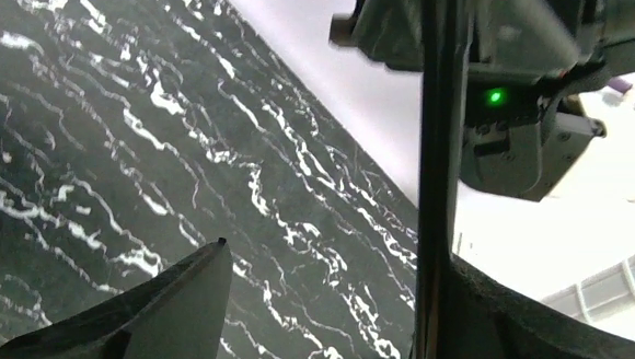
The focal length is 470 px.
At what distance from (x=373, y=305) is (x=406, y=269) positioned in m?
0.10

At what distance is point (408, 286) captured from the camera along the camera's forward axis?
2.127 feet

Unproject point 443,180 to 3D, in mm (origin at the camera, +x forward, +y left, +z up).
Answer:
(95, -26, 0)

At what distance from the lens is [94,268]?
378 mm

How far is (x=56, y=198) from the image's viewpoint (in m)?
0.39

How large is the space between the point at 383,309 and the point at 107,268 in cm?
33.8

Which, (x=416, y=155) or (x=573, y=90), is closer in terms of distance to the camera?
(x=573, y=90)

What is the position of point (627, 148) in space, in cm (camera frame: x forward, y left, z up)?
(25.4, -17.1, 1.7)

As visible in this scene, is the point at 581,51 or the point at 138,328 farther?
the point at 581,51

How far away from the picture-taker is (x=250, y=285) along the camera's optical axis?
18.54 inches

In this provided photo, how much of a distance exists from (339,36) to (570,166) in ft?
0.57

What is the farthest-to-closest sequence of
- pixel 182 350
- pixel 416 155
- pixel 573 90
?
pixel 416 155, pixel 573 90, pixel 182 350

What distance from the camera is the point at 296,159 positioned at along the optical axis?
617 mm

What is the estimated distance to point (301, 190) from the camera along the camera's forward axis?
0.59 m

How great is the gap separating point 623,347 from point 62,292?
1.228 ft

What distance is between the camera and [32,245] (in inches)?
14.02

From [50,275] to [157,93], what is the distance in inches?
9.01

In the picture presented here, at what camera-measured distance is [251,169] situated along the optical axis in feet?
1.82

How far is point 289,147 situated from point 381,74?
0.19 meters

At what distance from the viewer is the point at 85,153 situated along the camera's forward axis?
42.3 cm

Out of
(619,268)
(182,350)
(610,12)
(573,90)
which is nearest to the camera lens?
(182,350)

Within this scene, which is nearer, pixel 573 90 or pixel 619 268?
pixel 573 90

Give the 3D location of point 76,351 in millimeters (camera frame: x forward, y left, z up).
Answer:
(68, 35, -25)
